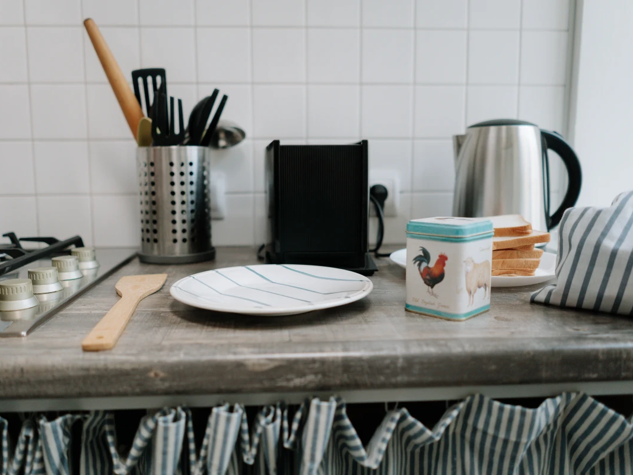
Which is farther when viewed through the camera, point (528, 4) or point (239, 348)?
point (528, 4)

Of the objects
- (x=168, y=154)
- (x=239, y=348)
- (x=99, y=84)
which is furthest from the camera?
(x=99, y=84)

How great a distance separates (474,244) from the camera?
0.52 metres

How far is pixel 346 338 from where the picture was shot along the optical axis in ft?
1.54

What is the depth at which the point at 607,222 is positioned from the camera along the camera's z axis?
1.81 ft

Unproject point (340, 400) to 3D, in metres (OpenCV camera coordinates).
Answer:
(0.02, 0.16, 0.46)

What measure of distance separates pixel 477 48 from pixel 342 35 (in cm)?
29

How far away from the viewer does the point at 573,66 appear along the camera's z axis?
1028 millimetres

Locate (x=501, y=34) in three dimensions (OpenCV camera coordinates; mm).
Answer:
(389, -429, 1021)

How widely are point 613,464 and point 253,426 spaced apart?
0.39m

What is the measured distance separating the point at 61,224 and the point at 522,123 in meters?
0.94

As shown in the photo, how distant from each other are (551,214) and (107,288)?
97 cm

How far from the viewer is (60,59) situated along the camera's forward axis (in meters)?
0.95

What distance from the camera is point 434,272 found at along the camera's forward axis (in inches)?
20.7

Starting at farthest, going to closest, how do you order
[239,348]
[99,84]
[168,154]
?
[99,84]
[168,154]
[239,348]

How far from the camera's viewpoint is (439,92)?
1030 mm

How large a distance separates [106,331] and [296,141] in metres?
0.65

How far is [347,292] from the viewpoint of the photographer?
0.58m

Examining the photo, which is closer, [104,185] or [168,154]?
[168,154]

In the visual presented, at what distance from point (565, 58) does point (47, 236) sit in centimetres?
117

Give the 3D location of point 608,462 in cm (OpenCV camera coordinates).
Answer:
(31, 24, 53)

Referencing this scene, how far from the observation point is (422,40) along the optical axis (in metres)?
1.01
